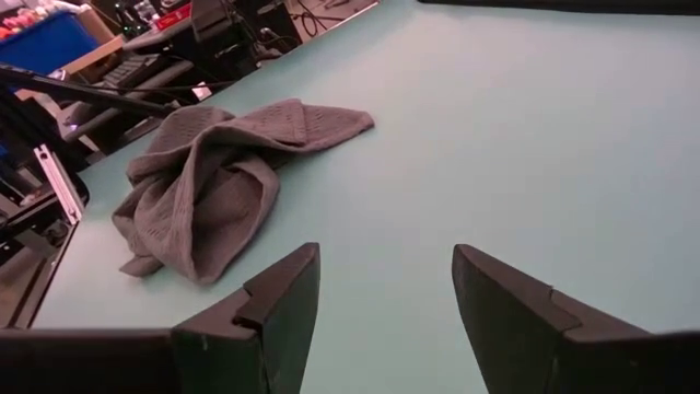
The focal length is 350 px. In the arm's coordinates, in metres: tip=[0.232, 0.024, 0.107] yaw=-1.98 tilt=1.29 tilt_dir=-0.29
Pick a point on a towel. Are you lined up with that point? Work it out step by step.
Towel: at (224, 188)
Where the gripper would land if lowered vertically: below the image
Gap right in the image ≈ -0.185 m
Gap up in the image ≈ 0.224 m
Image right, in the arm's axes = (cos(yaw), sin(yaw)) = (cos(-1.98), sin(-1.98)) = (-0.398, -0.917)
Image up, in the arm's axes = (-sin(yaw), cos(yaw)) = (0.917, -0.398)
Move = gap right × image right + gap up × image up = -0.185 × (-0.398, -0.917) + 0.224 × (0.917, -0.398) = (0.279, 0.080) m
Target = tip + move = (0.232, 0.024) + (0.279, 0.080) = (0.511, 0.104) m
Length of the move = √(0.279² + 0.080²) = 0.290 m
Lined up (within 0.02 m)? 0.290 ≥ 0.02, so no
